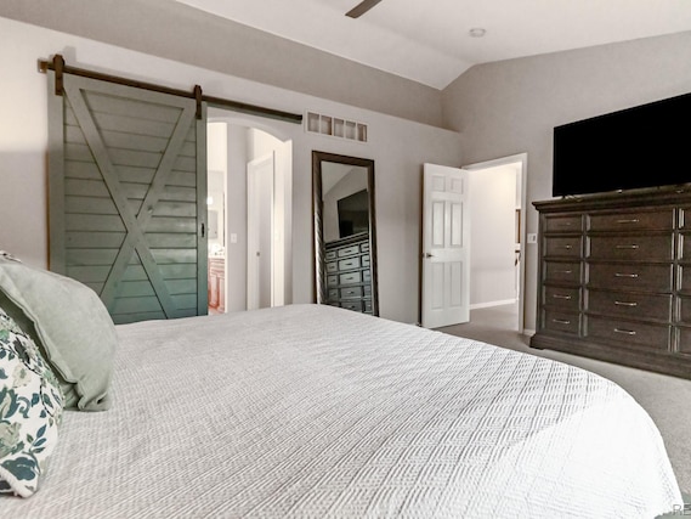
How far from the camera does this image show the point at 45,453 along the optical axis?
70 centimetres

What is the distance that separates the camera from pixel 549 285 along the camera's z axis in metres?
3.75

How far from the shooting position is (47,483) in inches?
26.2

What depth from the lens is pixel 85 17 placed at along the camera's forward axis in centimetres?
324

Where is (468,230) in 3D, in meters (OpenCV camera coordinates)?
(1.67, -0.39, 5.26)

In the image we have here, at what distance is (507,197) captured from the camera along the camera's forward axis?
7093 millimetres

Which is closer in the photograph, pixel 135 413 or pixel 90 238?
pixel 135 413

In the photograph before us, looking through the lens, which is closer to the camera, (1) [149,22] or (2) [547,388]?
(2) [547,388]

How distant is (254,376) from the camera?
117 cm

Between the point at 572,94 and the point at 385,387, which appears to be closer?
the point at 385,387

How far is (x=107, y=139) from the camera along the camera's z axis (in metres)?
3.02

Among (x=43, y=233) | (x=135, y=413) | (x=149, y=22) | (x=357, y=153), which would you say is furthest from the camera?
(x=357, y=153)

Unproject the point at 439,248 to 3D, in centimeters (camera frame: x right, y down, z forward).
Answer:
(120, -14, 495)

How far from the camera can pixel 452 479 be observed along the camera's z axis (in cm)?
67

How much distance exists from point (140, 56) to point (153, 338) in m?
2.57

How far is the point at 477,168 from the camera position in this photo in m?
5.14

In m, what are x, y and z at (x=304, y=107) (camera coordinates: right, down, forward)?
(-0.41, -1.54, 3.99)

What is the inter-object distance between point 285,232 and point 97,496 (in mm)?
3411

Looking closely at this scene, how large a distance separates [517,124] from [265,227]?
3360mm

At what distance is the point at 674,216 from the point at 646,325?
2.87 feet

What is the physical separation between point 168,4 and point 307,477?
418 cm

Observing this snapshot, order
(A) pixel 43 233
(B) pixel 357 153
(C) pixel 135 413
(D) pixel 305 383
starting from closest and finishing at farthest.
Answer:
(C) pixel 135 413 → (D) pixel 305 383 → (A) pixel 43 233 → (B) pixel 357 153

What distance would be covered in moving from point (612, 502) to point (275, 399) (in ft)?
2.54
